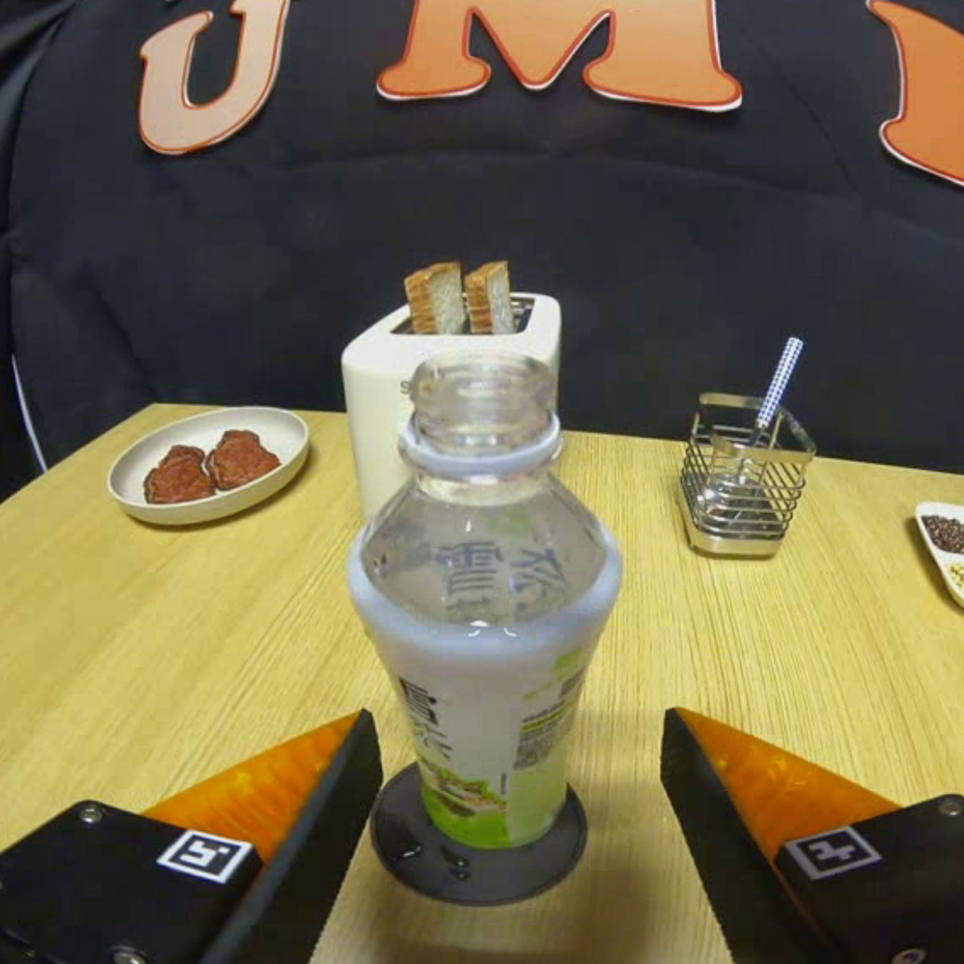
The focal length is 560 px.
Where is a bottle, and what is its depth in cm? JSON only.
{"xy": [482, 572], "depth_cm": 10.0}
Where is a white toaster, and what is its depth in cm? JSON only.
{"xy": [384, 352], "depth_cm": 27.3}
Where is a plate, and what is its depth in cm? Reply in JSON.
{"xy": [279, 428], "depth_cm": 49.6}
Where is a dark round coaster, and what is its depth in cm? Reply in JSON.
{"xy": [476, 878], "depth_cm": 16.0}
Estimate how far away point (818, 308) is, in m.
0.454
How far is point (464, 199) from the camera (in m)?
0.461
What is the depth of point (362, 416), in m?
0.285
